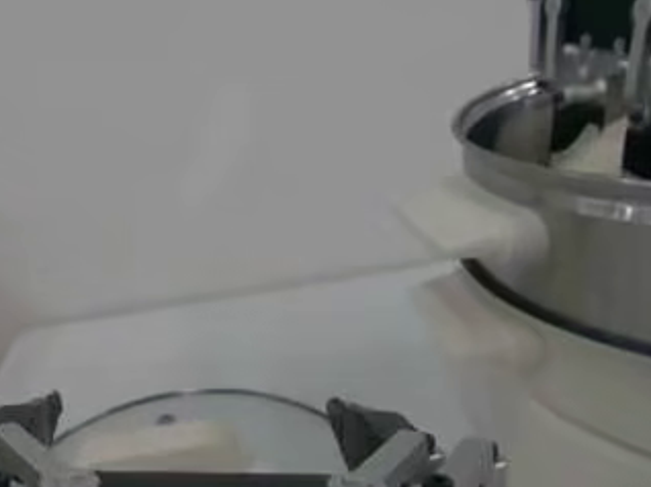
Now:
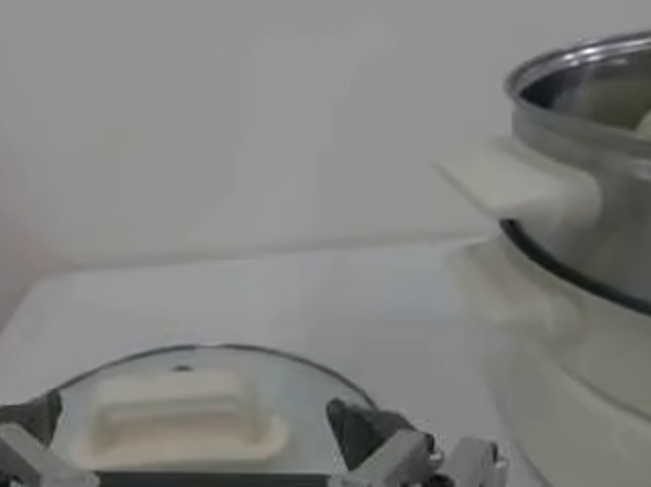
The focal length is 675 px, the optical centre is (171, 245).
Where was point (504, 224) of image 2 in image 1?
[466, 263]
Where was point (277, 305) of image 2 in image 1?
[257, 347]
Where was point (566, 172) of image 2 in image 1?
[513, 210]
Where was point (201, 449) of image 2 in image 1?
out of view
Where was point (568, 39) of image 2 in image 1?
[514, 70]
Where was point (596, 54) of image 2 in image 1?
[535, 87]
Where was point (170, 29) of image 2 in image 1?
[133, 84]
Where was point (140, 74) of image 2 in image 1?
[106, 129]
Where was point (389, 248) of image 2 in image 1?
[363, 281]
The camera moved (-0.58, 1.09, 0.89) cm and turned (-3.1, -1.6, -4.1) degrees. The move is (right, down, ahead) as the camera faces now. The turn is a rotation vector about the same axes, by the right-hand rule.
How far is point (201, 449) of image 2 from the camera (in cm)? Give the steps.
Match in image 1: out of view, so can't triangulate
Depth ≈ 40.9 cm
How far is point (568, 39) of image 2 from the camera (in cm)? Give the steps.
Match in image 1: (514, 70)
Lens distortion: small
With the camera's turn undone = (514, 70) rotated by (3.1, 1.6, 4.1) degrees = (557, 54)
Shift in y = 54 − 39 = 15 px
Pixels from centre = 54 − 245 = -191 px
Depth = (focal length × move down − pixels from centre × move ahead) / shift = (675 × 1.09 − (-191) × 0.89) / 15 = (735.75 − (-169.99)) / 15 = 905.74 / 15 = 60.4 cm
